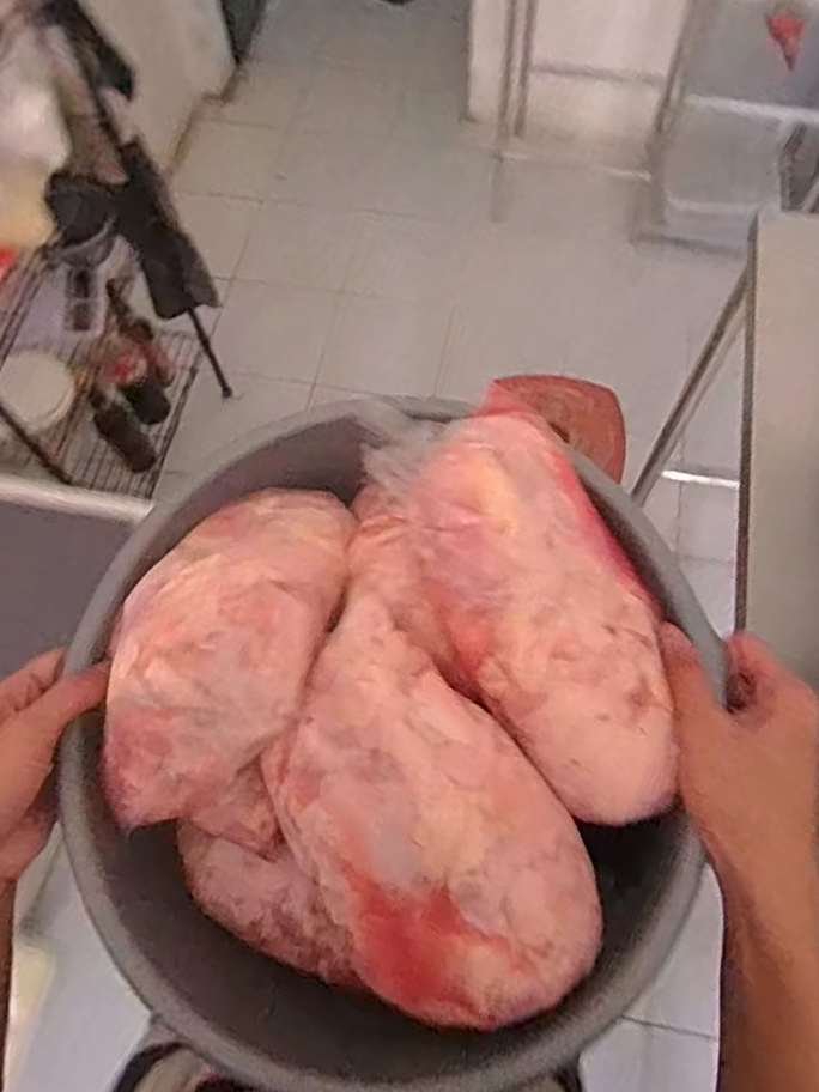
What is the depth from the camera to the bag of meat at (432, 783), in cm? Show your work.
Edges: (316, 659), (571, 992)
Real size parallel to the image plane ≈ 20.0 cm
Apparent size = √((571 − 316)² + (992 − 659)²) = 419 px
Focal length ≈ 770 px
Distance from the camera = focal length × real size ÷ apparent size = 770 × 20.0 ÷ 419 = 36.8 cm
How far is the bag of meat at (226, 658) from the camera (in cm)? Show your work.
Edges: (277, 489), (141, 827)
Real size parallel to the image plane ≈ 20.0 cm
Apparent size = √((277 − 141)² + (827 − 489)²) = 364 px
Distance from the camera = focal length × real size ÷ apparent size = 770 × 20.0 ÷ 364 = 42.3 cm
